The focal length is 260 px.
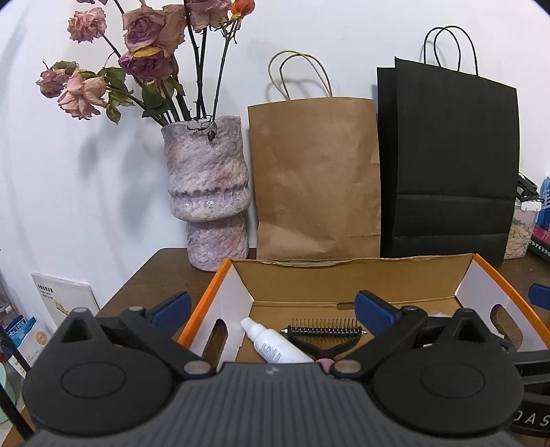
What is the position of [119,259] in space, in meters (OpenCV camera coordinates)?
(-0.400, 0.077, 0.575)

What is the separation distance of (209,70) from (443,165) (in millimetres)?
419

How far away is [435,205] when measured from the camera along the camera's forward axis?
12.81 inches

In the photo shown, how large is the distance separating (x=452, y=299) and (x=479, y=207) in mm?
158

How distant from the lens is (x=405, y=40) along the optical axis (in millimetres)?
323

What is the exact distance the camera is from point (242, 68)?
1.260 feet

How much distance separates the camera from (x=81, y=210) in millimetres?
536

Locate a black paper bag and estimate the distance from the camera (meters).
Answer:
[450,161], 0.300 meters

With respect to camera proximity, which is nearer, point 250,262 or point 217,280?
point 217,280

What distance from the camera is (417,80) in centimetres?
27.1

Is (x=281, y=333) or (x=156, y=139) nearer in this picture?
(x=281, y=333)

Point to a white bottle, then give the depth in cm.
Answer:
(275,344), 22.2 cm

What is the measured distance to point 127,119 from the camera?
0.440 m

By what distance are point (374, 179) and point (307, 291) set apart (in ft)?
0.657

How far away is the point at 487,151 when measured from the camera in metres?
0.280

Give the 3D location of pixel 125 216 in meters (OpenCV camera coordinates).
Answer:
(-0.343, -0.030, 0.524)

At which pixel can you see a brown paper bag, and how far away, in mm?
(316,179), 380 mm

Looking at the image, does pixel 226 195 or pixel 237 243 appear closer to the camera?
pixel 226 195

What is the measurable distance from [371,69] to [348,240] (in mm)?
300

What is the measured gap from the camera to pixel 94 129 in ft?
1.482

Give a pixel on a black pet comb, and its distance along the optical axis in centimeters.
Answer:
[325, 331], 25.0 centimeters
